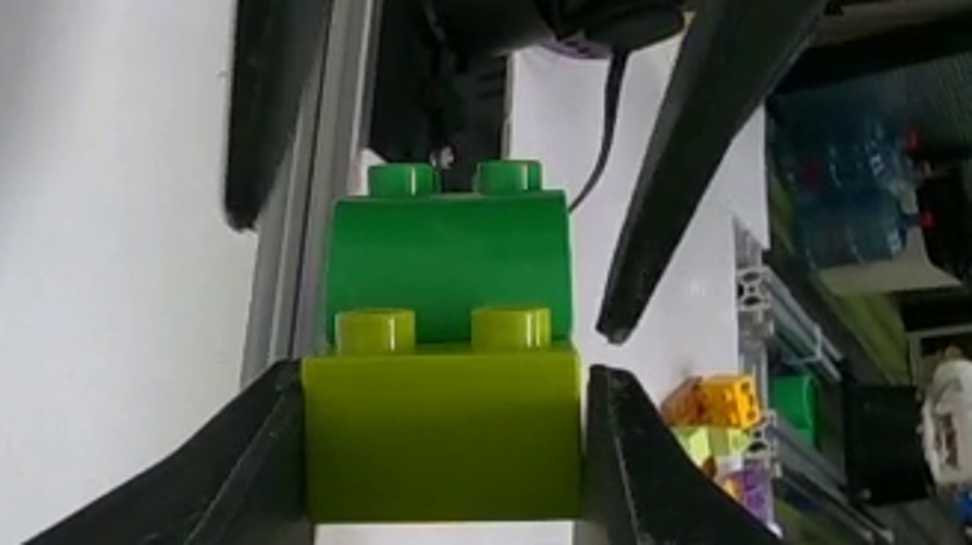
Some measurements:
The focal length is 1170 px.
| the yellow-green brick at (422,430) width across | 2.0 centimetres. |
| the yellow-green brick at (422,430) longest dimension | 3.1 centimetres. |
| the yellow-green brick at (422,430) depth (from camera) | 13.3 centimetres. |
